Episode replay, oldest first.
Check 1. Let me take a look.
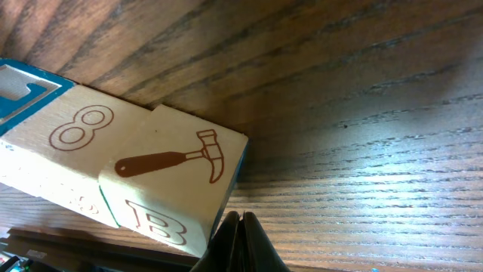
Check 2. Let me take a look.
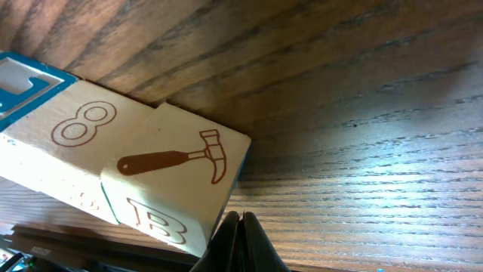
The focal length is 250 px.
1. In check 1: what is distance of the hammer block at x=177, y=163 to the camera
67 mm
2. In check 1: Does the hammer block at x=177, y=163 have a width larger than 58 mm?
No
